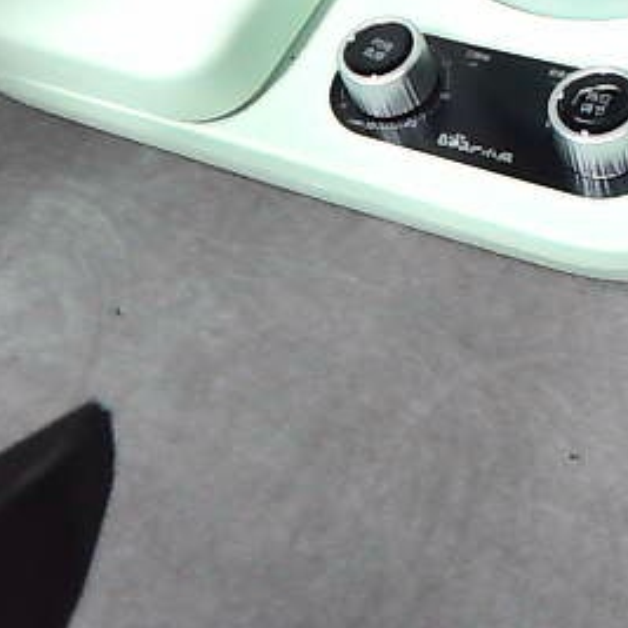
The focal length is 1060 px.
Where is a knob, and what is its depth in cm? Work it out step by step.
Pixel: (598, 107)
Opposite edges: (600, 69), (600, 177)
Apparent size = 177 − 69 = 108 px
Real size ≈ 3.7 cm
Distance from the camera = focal length × real size ÷ apparent size = 1060 × 3.7 ÷ 108 = 36.3 cm
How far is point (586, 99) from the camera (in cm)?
35.4
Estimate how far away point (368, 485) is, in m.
0.371
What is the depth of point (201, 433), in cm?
39.8
